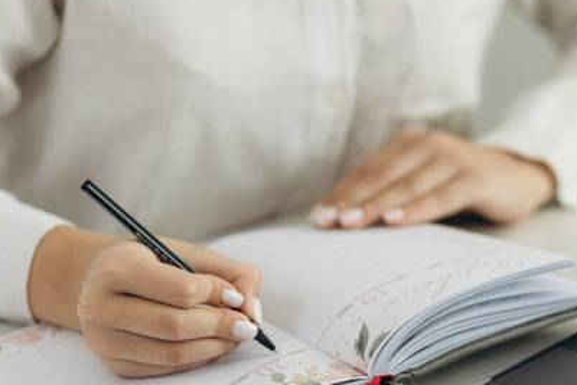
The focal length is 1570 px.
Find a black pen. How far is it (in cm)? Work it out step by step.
Pixel: (152, 241)
Opposite edges: (84, 182), (276, 349)
Apparent size = √((276 - 84)² + (349 - 182)²) = 254 px
Real size ≈ 13.2 cm
Depth = focal length · real size / apparent size = 1570 · 13.2 / 254 = 81.6 cm
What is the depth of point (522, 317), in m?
0.85
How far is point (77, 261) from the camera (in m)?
0.85
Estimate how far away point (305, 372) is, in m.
0.79
